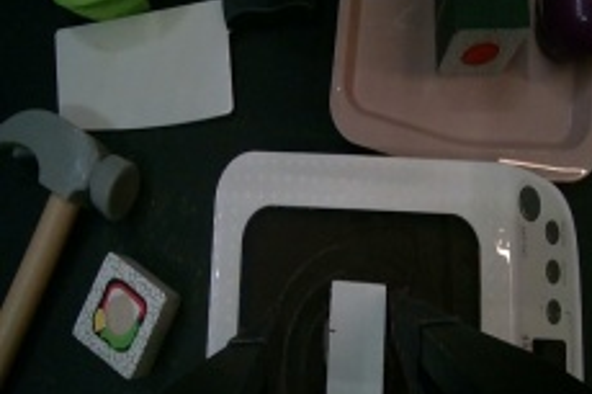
The estimated depth of the toy hammer from the camera is 20.5 centimetres.
The camera sees the white toy stove at a depth of 18.5 centimetres.
Measured end to end, the white card is approximately 10.3 centimetres.
The distance between the lens and the pink tray is 22.6 centimetres.
